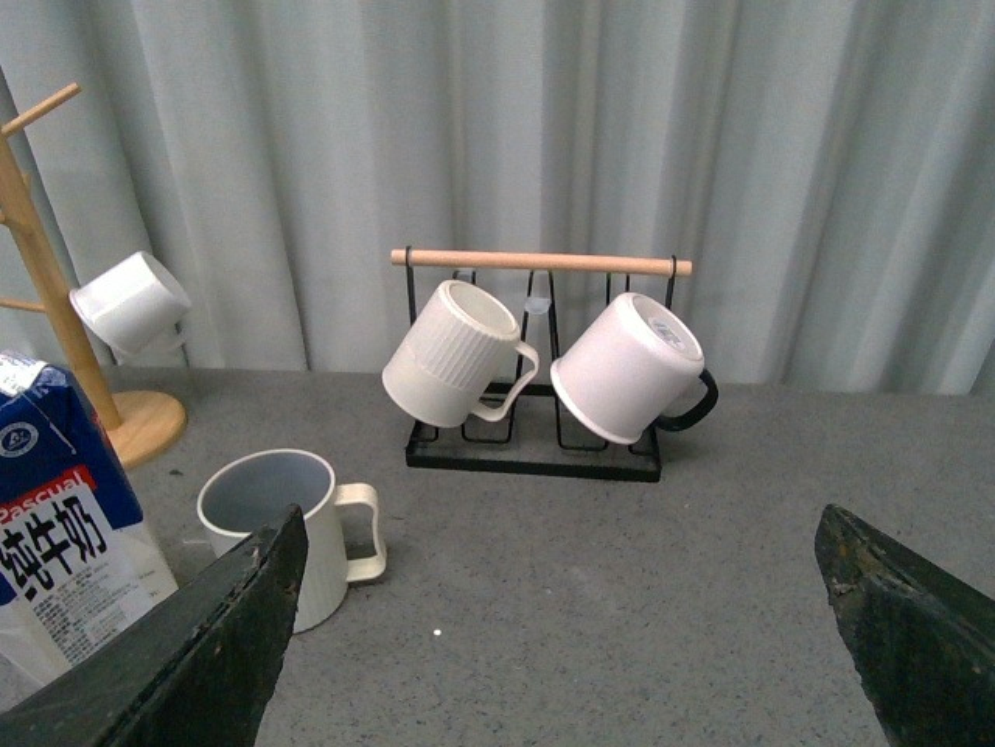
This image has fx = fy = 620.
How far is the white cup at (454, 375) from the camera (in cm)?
50.8
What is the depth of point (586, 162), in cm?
61.7
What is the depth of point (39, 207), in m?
0.605
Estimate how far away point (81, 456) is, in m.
0.304
